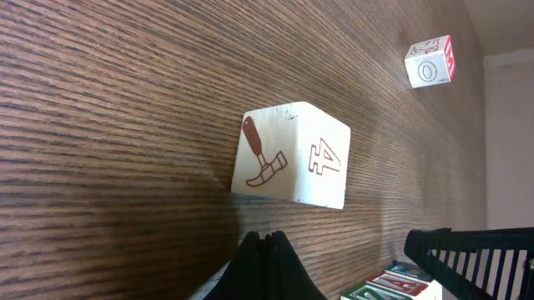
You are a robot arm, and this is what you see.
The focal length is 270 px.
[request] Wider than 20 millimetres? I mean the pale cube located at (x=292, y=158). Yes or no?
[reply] Yes.
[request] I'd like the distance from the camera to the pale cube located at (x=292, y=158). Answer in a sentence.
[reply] The pale cube located at (x=292, y=158) lies at roughly 79 millimetres from the camera.
